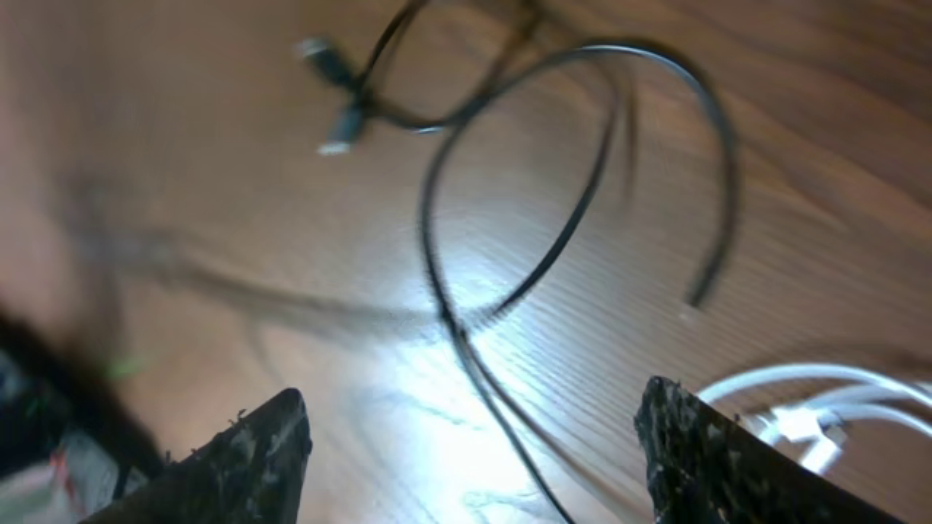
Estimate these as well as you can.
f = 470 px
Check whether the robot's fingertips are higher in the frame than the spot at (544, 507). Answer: yes
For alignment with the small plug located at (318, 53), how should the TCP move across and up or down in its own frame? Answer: 0.087 meters to the left, 0.067 meters up
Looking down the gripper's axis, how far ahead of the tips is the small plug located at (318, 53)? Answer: 0.235 meters
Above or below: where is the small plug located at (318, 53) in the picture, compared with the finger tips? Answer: above
